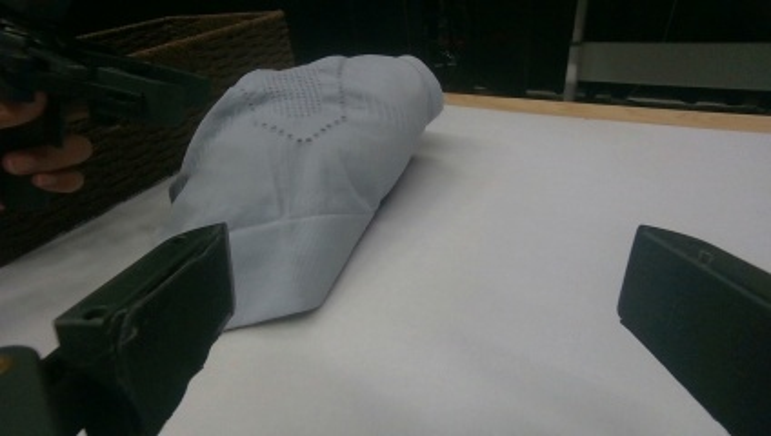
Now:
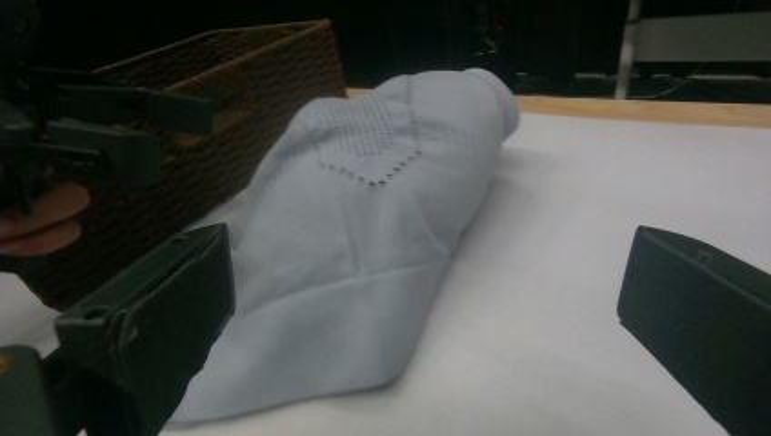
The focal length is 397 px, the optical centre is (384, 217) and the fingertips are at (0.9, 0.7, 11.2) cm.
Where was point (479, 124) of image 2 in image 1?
[402, 99]
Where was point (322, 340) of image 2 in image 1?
[247, 275]
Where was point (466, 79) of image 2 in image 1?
[395, 62]
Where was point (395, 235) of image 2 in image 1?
[318, 185]
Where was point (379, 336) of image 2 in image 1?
[299, 271]
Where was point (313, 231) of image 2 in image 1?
[244, 179]
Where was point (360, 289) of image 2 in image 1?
[284, 230]
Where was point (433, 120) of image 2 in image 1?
[360, 92]
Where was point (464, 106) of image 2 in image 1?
[390, 83]
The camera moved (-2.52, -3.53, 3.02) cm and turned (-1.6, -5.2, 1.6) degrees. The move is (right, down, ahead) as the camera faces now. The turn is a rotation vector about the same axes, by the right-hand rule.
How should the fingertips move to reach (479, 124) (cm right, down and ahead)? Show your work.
Match in image 1: (402, 99)
Lens distortion: small
Without the rotation = (402, 99) rotated by (1.6, 5.2, -1.6) degrees = (435, 85)
Parallax in x = 435 − 479 = -44 px
Pixels from centre = 435 − 384 = 51 px
Depth = (focal length × move right − pixels from centre × move ahead) / parallax = (397 × (-2.52) − 51 × 3.02) / (-44) = (-1000.44 − 154.02) / (-44) = -1154.46 / (-44) = 26.2 cm
Right of the camera = (x − centre x) × depth / focal length = (479 − 384) × 26.2 / 397 = 6.3 cm
Down from the camera = (y − centre y) × depth / focal length = (124 − 217) × 26.2 / 397 = -6.1 cm
From the fingertips = (right, down, depth) − fingertips = (6.3, -6.1, 26.2) − (0.9, 0.7, 11.2) = (5.4, -6.8, 15.0) cm
Would the fingertips close on that exact spot? no
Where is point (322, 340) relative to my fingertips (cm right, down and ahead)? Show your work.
Match in image 1: (247, 275)
Lens distortion: small
Without the rotation = (247, 275) rotated by (1.6, 5.2, -1.6) degrees = (288, 266)
Parallax in y = 266 − 340 = -74 px
Pixels from centre = 266 − 217 = 49 px
Depth = (focal length × move down − pixels from centre × move ahead) / parallax = (397 × (-3.53) − 49 × 3.02) / (-74) = (-1401.41 − 147.98) / (-74) = -1549.39 / (-74) = 20.9 cm
Right of the camera = (x − centre x) × depth / focal length = (322 − 384) × 20.9 / 397 = -3.3 cm
Down from the camera = (y − centre y) × depth / focal length = (340 − 217) × 20.9 / 397 = 6.5 cm
From the fingertips = (right, down, depth) − fingertips = (-3.3, 6.5, 20.9) − (0.9, 0.7, 11.2) = (-4.2, 5.8, 9.7) cm
Would the fingertips close on that exact spot? no
